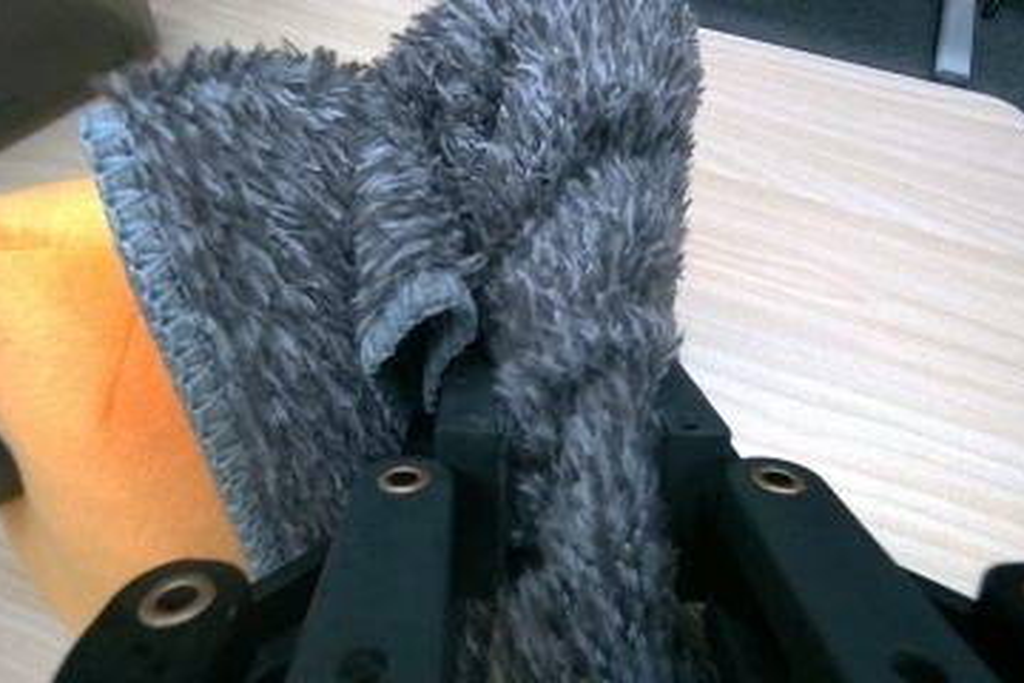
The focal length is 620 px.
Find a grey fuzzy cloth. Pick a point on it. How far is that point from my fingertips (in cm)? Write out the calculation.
Where the fingertips would meet: pixel (548, 377), depth ≈ 11.2 cm
Grey fuzzy cloth: pixel (385, 209), depth ≈ 9.0 cm
Forward = object depth - fingertip depth = 9.0 - 11.2 = -2.2 cm
Right of the fingertips ≈ -2.5 cm
Down from the fingertips ≈ -2.6 cm
Straight-line distance = √(forward² + right² + down²) = √((-2.2)² + (-2.5)² + (-2.6)²) = 4.2 cm
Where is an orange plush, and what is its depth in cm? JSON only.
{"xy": [21, 320], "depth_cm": 9.6}
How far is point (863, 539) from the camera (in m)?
0.061
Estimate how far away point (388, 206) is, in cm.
9.0
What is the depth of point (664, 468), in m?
0.076
